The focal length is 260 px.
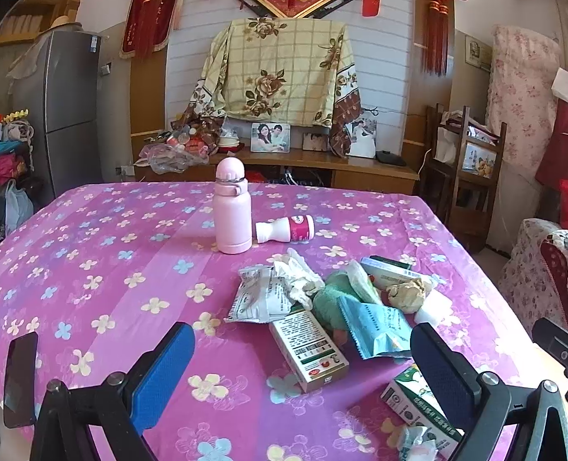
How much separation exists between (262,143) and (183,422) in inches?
62.26

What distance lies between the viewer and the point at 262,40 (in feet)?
4.192

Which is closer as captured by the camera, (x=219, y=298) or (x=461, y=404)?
(x=461, y=404)

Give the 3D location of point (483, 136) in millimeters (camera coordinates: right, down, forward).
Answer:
(1204, -621, 1125)

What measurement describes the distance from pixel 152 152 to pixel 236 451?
4.960 ft

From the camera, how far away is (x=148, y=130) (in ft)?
5.427

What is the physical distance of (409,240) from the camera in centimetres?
53.1

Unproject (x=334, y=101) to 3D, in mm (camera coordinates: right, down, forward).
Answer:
(283, -775, 1353)

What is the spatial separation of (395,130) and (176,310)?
1791 mm

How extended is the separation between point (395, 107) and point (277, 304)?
5.726ft

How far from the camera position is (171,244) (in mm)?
483

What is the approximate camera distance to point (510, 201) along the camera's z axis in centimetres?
118.9

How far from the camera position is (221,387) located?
0.225 meters

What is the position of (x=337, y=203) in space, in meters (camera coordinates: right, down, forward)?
(0.152, -0.079, 0.716)

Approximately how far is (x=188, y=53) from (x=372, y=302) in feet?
6.333

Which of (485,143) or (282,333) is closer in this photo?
(282,333)

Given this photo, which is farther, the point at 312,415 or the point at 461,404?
the point at 312,415

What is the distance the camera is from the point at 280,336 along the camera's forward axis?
0.862 ft

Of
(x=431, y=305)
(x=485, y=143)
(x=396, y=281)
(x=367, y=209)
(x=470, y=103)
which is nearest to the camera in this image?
(x=431, y=305)

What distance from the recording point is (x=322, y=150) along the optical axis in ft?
5.539

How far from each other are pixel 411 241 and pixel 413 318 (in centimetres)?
25.9

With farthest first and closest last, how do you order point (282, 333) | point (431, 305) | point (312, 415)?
1. point (431, 305)
2. point (282, 333)
3. point (312, 415)

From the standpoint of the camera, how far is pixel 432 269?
42.9 centimetres
